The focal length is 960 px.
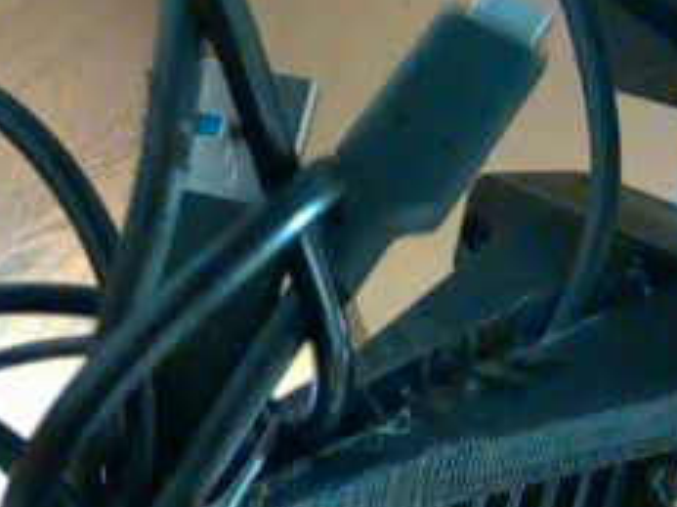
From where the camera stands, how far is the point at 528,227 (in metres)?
0.15

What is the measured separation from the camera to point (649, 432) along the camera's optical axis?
11.6cm

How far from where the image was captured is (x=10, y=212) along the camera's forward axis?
54.5cm

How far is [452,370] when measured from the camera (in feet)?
0.40

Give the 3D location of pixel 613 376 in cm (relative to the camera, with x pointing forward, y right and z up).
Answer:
(11.9, 3.0, -1.4)

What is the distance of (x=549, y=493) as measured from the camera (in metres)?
0.12

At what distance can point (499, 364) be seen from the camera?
122mm

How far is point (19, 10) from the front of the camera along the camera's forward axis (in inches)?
23.44

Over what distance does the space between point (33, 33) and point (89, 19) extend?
2.82 inches

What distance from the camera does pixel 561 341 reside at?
0.408ft

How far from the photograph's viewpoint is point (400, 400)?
0.12 metres

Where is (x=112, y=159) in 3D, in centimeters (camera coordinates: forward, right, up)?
(66.0, -15.8, 6.7)

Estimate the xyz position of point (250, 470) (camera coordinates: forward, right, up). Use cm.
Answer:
(10.9, -1.0, -2.5)

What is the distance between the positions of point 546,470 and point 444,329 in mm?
24

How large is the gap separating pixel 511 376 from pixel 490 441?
10 millimetres
